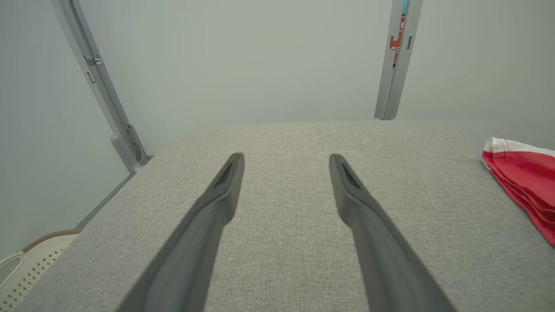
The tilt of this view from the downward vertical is 54°.
